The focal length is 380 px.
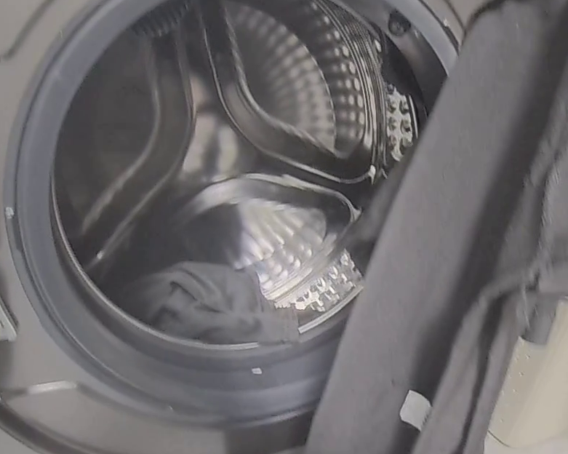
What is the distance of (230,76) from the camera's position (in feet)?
1.579

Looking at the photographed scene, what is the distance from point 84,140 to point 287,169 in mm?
259

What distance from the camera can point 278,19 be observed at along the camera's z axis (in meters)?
0.490

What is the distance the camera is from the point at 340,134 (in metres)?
0.581

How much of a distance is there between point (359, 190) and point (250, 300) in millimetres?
279

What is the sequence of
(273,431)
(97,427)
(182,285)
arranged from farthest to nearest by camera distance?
1. (182,285)
2. (273,431)
3. (97,427)

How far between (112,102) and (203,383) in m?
0.336

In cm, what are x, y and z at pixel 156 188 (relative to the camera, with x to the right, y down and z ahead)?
(-16.0, -5.0, 49.6)

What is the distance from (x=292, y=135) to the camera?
53.9 cm

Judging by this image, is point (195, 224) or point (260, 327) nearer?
point (260, 327)

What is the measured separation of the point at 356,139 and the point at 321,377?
1.289 feet

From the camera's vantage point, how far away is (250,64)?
0.492 m

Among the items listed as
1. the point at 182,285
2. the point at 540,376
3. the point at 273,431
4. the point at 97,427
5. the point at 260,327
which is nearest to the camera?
the point at 97,427

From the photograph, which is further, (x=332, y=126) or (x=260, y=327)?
(x=332, y=126)

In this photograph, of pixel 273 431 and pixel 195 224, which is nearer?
pixel 273 431

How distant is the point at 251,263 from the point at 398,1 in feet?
1.459

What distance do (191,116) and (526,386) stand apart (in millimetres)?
689

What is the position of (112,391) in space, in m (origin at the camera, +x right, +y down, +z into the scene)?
(-0.117, 0.098, 0.233)

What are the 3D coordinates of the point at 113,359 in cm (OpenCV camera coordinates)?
(-11.0, 7.6, 23.0)

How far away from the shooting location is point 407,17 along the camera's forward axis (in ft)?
0.745

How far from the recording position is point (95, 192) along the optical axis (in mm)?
476

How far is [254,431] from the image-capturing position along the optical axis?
0.284 meters

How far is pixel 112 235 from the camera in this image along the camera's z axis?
50.3 cm
